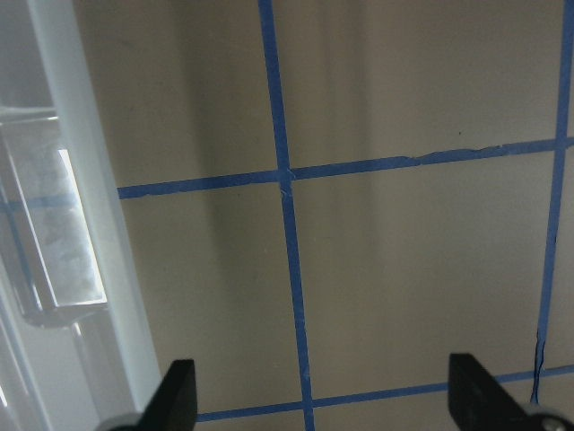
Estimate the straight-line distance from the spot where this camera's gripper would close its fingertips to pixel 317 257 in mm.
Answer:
217

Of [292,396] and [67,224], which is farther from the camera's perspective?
[292,396]

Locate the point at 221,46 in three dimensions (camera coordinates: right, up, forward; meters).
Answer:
(-0.051, 0.129, 0.317)

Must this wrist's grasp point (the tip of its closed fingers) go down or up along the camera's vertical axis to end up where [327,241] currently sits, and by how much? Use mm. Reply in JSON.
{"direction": "up", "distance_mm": 34}

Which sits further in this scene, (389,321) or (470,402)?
(389,321)

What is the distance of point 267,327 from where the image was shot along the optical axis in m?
0.395

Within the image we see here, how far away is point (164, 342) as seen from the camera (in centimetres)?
39.3

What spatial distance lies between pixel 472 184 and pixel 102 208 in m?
0.316

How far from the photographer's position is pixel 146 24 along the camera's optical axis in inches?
12.18

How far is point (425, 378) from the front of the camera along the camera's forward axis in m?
0.424

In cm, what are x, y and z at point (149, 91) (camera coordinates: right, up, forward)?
(-10.8, 9.6, 32.4)

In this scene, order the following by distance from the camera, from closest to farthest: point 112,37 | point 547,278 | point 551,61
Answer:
1. point 112,37
2. point 551,61
3. point 547,278

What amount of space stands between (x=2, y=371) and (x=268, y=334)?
25.4cm

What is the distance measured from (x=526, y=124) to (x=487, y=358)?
0.233 m

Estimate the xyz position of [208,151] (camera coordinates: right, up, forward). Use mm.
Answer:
(-66, 52, 341)

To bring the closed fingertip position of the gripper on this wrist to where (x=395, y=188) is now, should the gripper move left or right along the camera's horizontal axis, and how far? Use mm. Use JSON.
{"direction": "right", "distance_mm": 81}

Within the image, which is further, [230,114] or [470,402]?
[230,114]

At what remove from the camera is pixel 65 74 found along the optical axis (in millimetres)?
316

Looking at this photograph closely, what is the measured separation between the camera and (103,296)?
0.375m

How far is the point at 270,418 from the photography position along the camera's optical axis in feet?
1.408

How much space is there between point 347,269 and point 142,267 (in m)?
0.184

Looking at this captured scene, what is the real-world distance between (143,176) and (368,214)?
193mm

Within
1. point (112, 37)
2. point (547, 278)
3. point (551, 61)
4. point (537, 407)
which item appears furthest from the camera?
point (537, 407)

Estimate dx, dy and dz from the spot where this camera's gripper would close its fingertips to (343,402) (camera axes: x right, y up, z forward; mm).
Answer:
(45, -134, 268)

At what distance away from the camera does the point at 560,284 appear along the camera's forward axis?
39.9cm

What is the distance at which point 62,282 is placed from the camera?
1.207 ft

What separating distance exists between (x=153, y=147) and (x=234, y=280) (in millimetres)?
135
